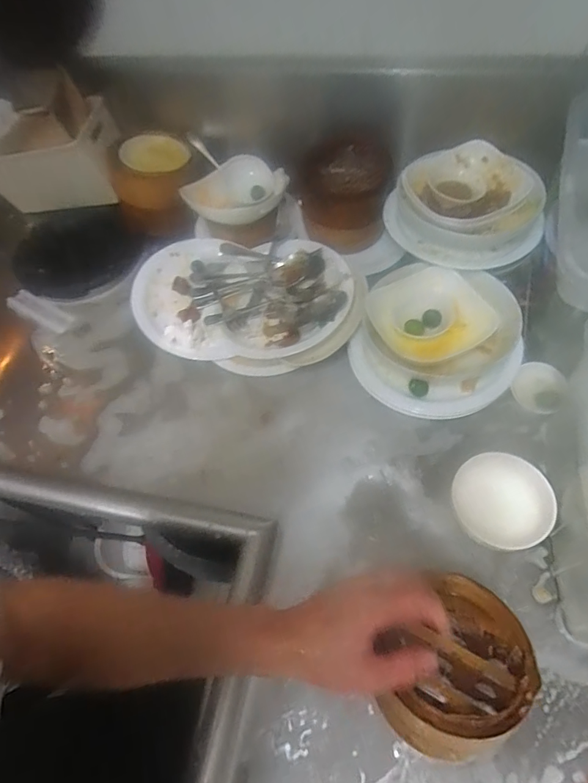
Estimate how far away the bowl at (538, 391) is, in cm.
60.4
